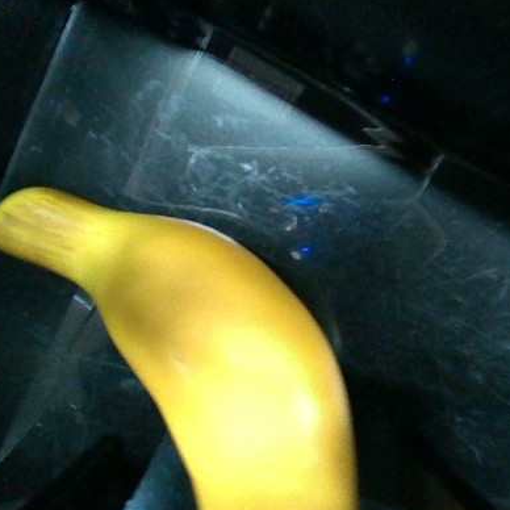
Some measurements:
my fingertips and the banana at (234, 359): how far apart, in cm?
6.9
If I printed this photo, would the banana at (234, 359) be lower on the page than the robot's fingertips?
no
